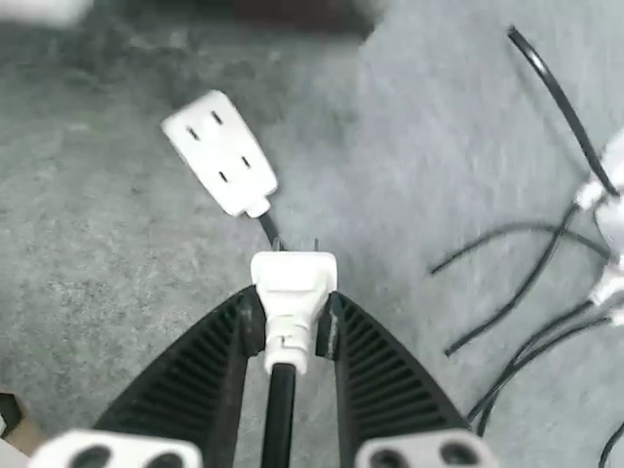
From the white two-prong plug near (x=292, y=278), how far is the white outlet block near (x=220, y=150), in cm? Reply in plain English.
Measured point to point, the white two-prong plug near (x=292, y=278) and the white outlet block near (x=220, y=150) are 9.3 cm apart.
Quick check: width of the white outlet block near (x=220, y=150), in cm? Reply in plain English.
The estimated width of the white outlet block near (x=220, y=150) is 3.1 cm.
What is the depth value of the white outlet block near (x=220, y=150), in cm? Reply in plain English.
Along the camera's viewing axis, the white outlet block near (x=220, y=150) is 19.1 cm out.
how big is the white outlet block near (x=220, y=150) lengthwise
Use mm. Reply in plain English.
The estimate for the length of the white outlet block near (x=220, y=150) is 59 mm.
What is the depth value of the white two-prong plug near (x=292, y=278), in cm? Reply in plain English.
The z-distance from the camera to the white two-prong plug near (x=292, y=278) is 12.1 cm.
